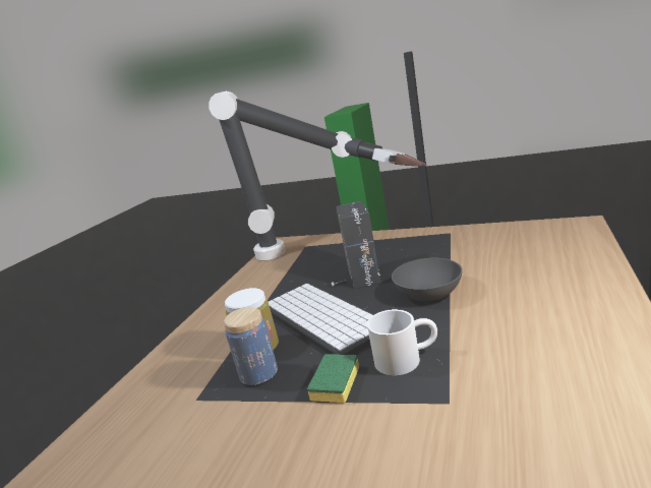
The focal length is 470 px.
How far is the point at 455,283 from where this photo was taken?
0.89 metres

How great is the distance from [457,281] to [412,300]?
103 millimetres

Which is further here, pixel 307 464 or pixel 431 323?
pixel 431 323

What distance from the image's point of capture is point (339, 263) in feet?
3.93

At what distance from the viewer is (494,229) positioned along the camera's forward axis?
1.21 m

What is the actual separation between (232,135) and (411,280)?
23.48 inches

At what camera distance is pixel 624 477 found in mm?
505

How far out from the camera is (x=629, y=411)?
23.06 inches

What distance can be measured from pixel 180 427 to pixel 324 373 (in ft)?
0.79

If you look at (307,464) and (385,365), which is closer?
(307,464)

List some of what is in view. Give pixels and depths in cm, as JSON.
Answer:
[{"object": "box", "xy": [358, 244], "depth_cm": 101.3}, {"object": "jar", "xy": [250, 346], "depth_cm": 75.5}, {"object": "mug", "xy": [397, 346], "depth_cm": 72.0}, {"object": "keyboard", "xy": [323, 319], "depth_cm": 91.4}]

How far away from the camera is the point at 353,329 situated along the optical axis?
2.833 ft

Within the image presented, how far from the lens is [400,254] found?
1176 millimetres

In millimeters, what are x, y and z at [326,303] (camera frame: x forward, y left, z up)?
(975, -1, -125)

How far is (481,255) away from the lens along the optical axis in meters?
1.08

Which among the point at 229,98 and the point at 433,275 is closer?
the point at 433,275

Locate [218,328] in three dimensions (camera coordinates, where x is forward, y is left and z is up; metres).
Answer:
(1.001, 0.231, -0.183)

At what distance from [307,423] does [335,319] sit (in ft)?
0.86
